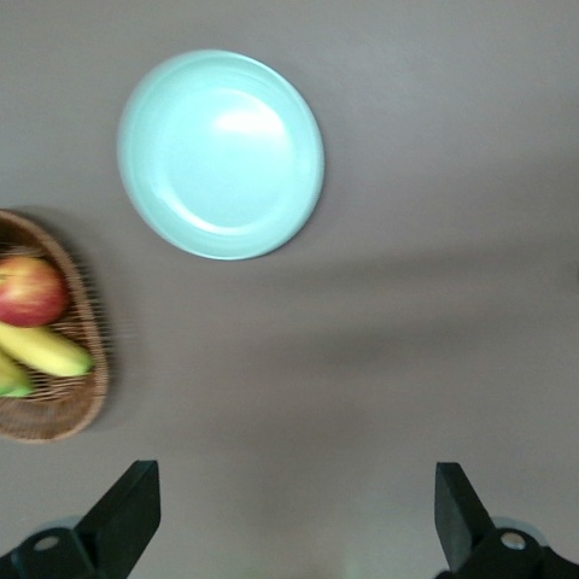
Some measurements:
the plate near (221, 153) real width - 0.204 metres
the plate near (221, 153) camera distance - 0.475 metres
